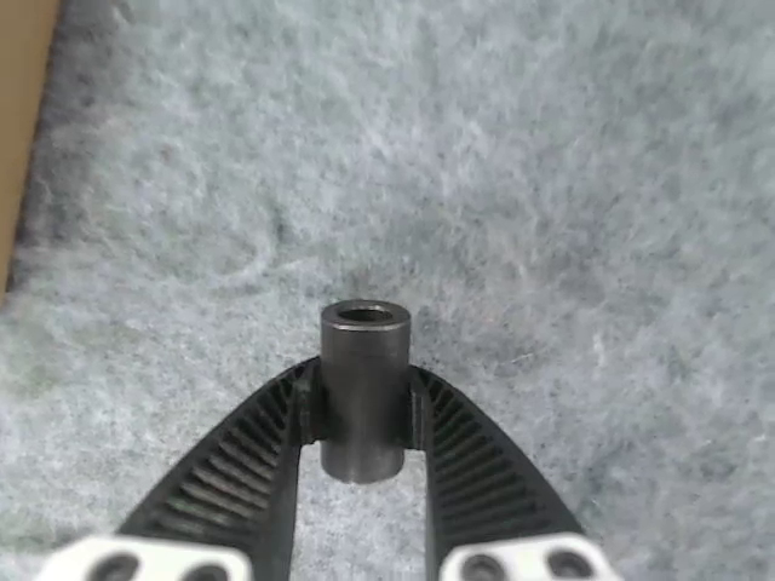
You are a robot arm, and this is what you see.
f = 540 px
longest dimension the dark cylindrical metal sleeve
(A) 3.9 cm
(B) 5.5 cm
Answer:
(A)
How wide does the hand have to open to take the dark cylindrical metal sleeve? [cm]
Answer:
1.8 cm
